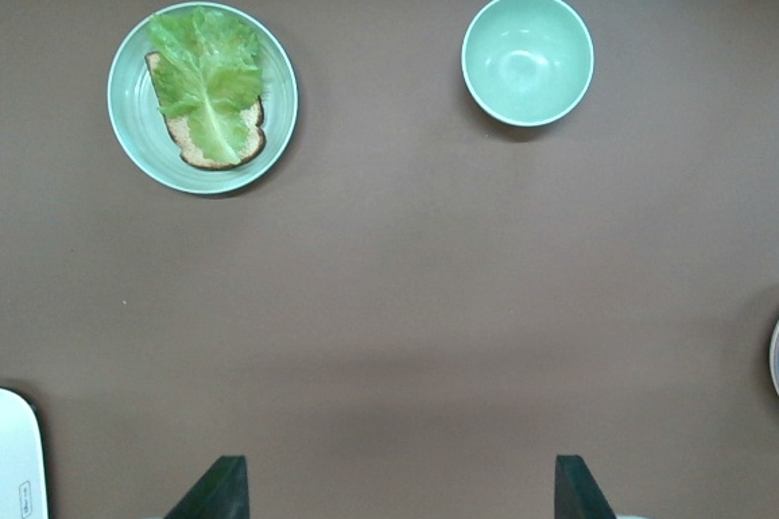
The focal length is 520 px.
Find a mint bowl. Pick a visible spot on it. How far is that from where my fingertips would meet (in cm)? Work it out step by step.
Where the fingertips would meet: at (402, 467), depth ≈ 16.4 cm
Mint bowl: at (528, 45), depth ≈ 55.7 cm
Forward = object depth - fingertip depth = 55.7 - 16.4 = 39.3 cm
Right of the fingertips ≈ 11.0 cm
Down from the fingertips ≈ -30.3 cm
Distance = √(forward² + right² + down²) = √(39.3² + 11.0² + (-30.3)²) = 50.8 cm
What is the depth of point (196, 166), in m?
0.568
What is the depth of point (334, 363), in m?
0.595
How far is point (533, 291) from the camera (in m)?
0.593
